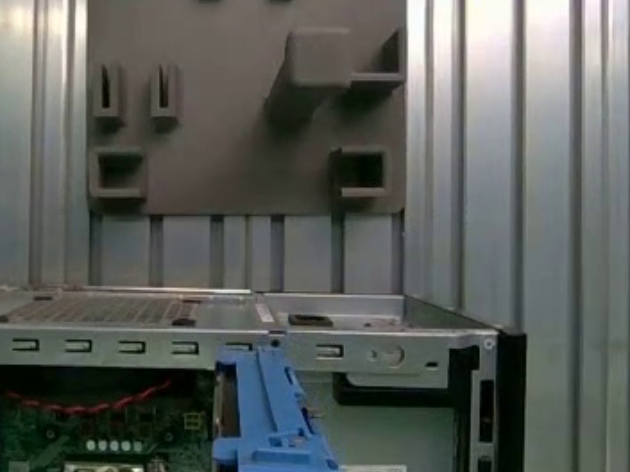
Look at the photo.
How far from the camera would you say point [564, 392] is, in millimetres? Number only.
496
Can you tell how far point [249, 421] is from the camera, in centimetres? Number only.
16.5
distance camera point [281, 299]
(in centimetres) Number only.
45.2
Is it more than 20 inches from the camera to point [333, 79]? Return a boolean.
False
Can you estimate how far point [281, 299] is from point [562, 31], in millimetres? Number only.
261
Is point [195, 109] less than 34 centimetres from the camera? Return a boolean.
False
